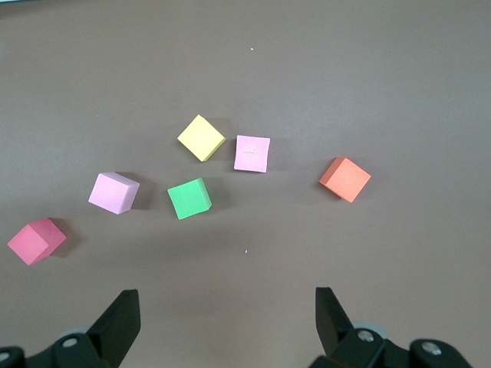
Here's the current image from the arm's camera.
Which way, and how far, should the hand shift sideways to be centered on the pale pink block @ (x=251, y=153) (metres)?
0.021m right
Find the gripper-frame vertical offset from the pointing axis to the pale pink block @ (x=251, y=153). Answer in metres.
0.073m up
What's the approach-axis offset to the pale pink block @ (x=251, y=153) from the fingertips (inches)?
15.3in
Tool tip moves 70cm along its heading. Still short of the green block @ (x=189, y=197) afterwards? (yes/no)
no
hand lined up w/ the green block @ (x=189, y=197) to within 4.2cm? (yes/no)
no
